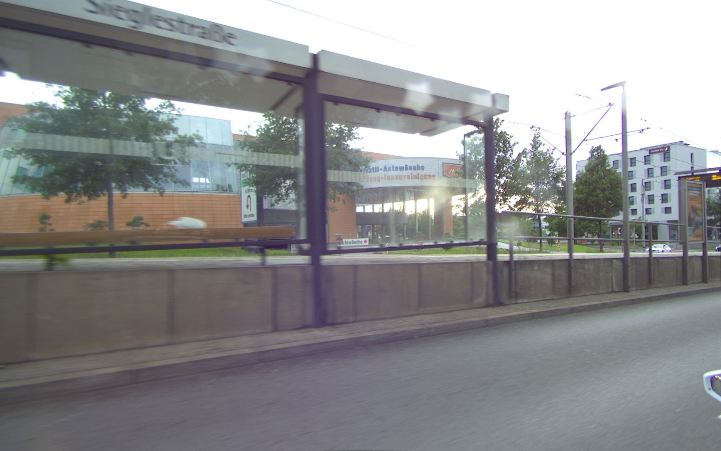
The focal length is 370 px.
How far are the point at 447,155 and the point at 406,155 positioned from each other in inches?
296

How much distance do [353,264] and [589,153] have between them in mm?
55565

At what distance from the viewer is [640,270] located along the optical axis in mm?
9945

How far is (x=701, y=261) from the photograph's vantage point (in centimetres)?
1181

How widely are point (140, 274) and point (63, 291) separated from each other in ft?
2.19

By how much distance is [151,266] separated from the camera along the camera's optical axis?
14.2ft

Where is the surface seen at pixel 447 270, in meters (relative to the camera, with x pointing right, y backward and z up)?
(1.44, -6.34, -0.69)

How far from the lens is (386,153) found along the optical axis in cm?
7722

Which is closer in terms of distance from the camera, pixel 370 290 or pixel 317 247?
pixel 317 247

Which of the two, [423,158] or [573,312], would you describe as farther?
[423,158]

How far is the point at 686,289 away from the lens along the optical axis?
9.94 metres

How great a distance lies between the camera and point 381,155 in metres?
76.7

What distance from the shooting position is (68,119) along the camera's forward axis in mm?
19457

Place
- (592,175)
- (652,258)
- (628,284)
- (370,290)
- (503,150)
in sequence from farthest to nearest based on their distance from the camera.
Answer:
(592,175)
(503,150)
(652,258)
(628,284)
(370,290)

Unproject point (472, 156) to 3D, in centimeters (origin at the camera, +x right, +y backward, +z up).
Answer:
(1045, -3529, 661)

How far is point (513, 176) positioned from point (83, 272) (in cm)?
3714

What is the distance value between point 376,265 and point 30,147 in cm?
417

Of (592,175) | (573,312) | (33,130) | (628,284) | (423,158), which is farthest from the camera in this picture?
(423,158)

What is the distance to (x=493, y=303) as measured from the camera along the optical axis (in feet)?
22.6

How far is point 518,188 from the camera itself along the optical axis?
36.9 meters

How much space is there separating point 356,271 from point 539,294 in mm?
4443

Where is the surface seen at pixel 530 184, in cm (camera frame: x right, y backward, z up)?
(1773, -3924, 446)
